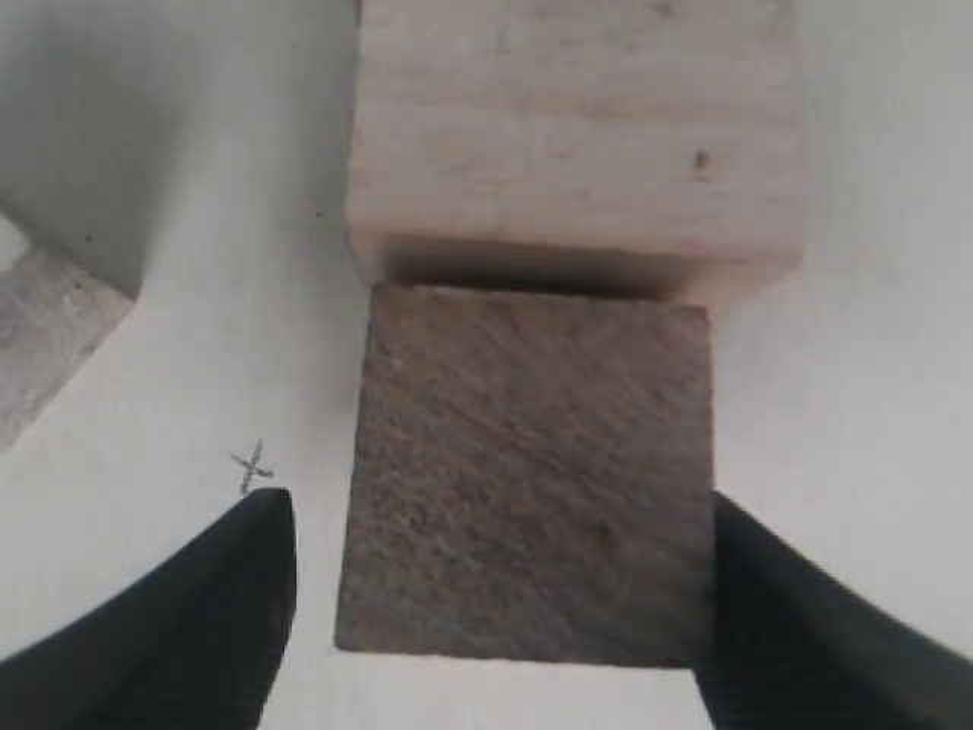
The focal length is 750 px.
The small pencilled cross located at x=254, y=467: how far in front of the fingers, along the direction the hand points? -> 30 mm
Should the end effector go left or right so it's aligned with the small pencilled cross located at x=254, y=467? -> left
